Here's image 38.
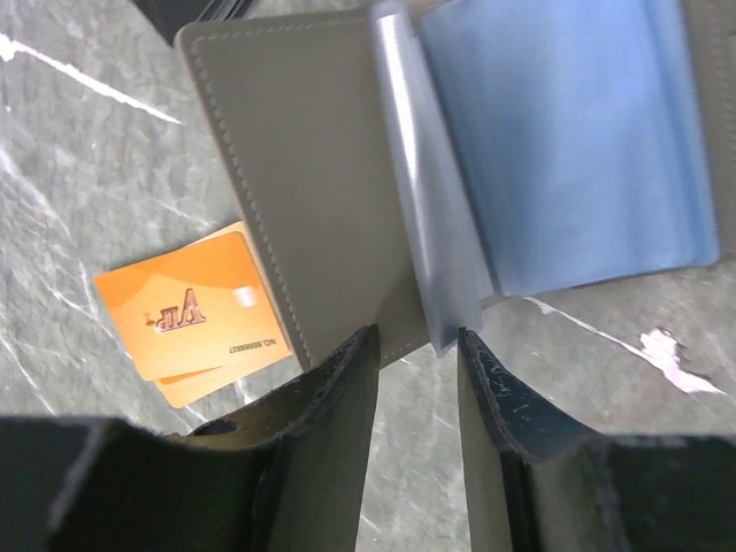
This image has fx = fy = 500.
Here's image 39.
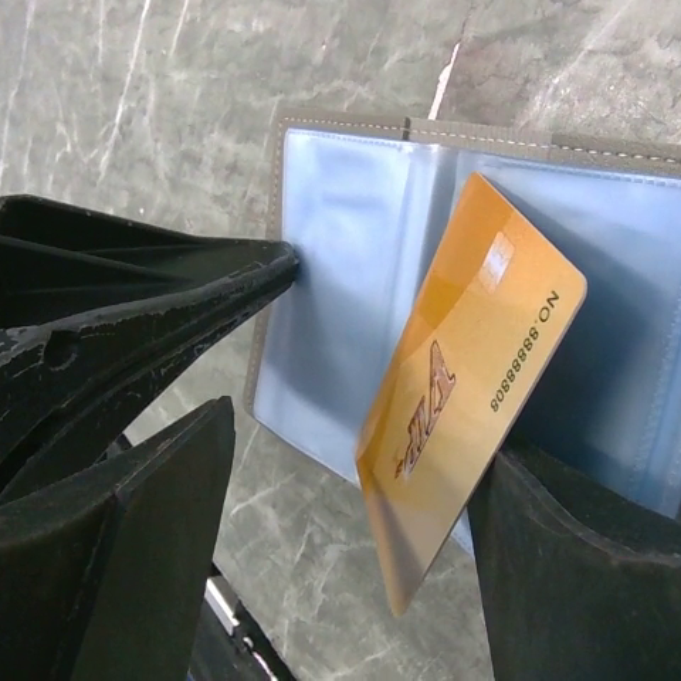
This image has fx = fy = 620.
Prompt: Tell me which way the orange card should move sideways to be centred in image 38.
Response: right

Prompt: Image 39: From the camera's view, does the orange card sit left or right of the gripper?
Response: right

